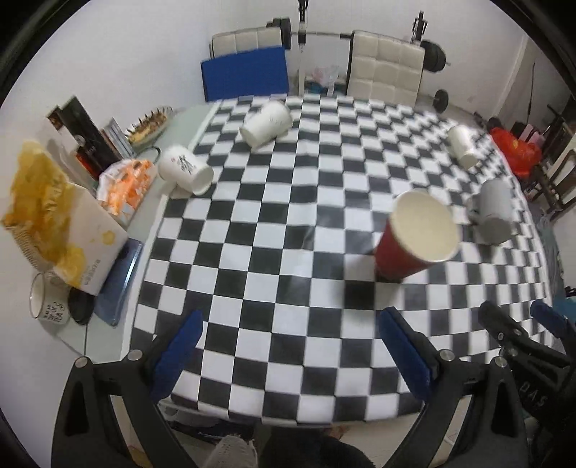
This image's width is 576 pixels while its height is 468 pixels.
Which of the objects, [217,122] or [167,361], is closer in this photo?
[167,361]

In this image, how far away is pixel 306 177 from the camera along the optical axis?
0.364 m

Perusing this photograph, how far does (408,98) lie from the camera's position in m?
0.884

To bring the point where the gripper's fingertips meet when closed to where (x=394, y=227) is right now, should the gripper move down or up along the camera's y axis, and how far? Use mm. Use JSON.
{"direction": "up", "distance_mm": 51}

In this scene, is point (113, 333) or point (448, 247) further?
point (113, 333)

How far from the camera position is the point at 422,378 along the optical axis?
0.063m

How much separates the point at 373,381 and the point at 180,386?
258 millimetres

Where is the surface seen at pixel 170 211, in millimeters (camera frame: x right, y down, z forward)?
(-210, -58, 351)

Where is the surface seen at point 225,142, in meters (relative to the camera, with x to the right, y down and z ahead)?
(-0.135, -0.216, 0.420)

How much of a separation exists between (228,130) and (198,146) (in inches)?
2.97

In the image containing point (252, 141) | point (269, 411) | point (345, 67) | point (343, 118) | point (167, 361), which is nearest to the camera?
point (167, 361)

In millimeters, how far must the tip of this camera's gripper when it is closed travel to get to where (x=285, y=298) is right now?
156

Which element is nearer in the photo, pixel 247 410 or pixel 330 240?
pixel 247 410

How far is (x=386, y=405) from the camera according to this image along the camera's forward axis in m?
0.211

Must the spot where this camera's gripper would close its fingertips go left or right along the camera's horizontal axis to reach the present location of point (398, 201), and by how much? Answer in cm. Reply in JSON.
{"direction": "right", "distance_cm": 11.5}

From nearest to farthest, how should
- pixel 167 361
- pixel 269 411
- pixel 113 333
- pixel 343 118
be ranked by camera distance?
1. pixel 167 361
2. pixel 269 411
3. pixel 113 333
4. pixel 343 118

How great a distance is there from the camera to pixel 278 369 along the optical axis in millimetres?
244

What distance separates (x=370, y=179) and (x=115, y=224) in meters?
0.449

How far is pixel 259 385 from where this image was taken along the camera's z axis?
0.770 feet

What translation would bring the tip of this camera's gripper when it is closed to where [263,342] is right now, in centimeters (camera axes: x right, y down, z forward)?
(-3.2, 8.9, 12.8)

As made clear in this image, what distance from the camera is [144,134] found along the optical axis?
45.8cm

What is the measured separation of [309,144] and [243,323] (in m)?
0.340

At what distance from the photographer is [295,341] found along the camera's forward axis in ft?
0.846

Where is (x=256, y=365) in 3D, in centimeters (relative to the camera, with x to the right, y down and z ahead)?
(-4.0, 15.2, 24.7)

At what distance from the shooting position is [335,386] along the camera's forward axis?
9.05 inches

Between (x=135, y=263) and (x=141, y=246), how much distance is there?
0.104ft

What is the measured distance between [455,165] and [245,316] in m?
0.529
